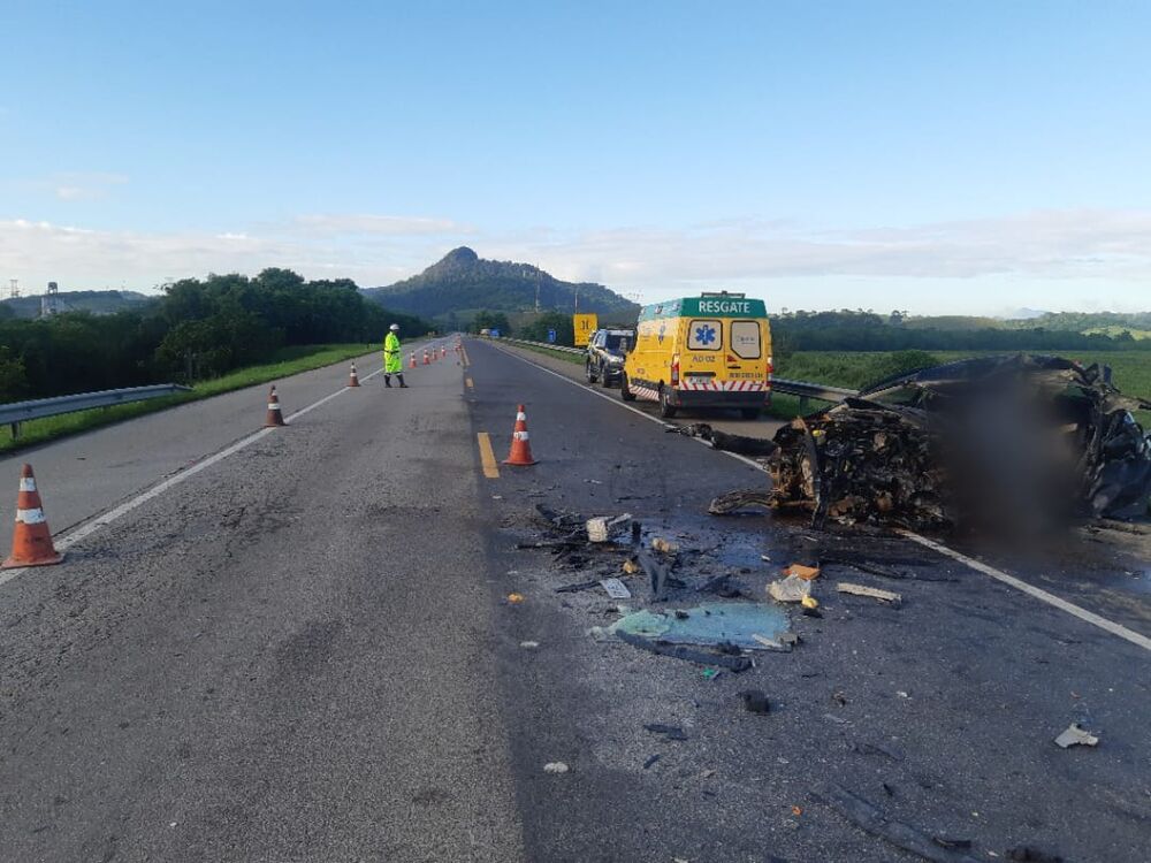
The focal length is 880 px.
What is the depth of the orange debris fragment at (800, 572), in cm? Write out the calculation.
Opposite edges: (786, 569), (819, 575)
Physical span ≈ 26.3 cm
Apparent span = √((819 − 786)² + (575 − 569)²) = 34 px
Distance = focal length × physical span / apparent span = 880 × 26.3 / 34 = 680.7 cm
